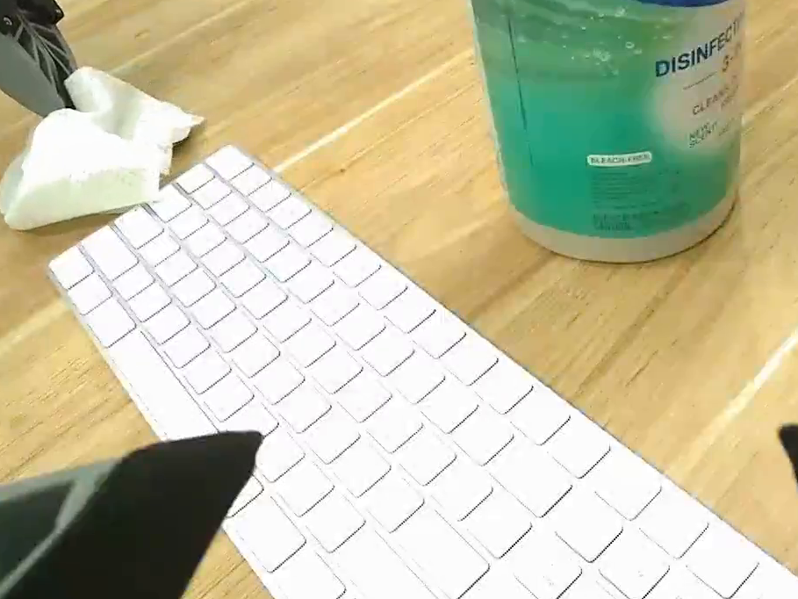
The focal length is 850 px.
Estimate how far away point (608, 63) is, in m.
0.290
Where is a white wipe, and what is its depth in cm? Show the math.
Pixel: (96, 157)
Edges: (55, 221), (137, 90)
Size in pixels = √((137 - 55)² + (221 - 90)²) = 155 px
Physical size ≈ 8.3 cm
Depth = focal length · physical size / size in pixels = 850 · 8.3 / 155 = 45.5 cm
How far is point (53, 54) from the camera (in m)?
0.434
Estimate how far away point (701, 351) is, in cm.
32.0
